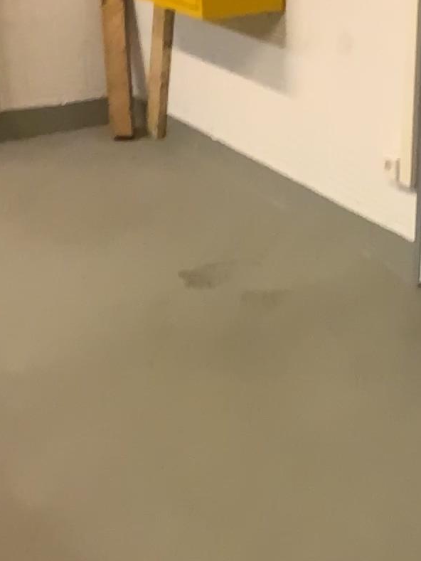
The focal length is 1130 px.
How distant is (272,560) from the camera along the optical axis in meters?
2.26

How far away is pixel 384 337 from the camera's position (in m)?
3.16

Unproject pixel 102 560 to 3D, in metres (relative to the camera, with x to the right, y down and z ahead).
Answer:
(-0.22, 0.57, 2.30)

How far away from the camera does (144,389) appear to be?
295 cm

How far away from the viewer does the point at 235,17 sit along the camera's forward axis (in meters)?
3.77

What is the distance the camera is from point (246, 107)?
13.7 ft

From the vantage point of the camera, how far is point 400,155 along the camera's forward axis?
3.36 m

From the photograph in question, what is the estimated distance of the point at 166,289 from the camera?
3530 millimetres

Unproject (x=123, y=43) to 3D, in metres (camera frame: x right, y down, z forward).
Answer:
(-0.35, -0.96, 4.76)

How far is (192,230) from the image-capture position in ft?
13.0

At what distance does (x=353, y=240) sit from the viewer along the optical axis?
3.78m

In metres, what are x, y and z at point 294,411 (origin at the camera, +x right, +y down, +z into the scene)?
(0.21, 0.33, 2.81)
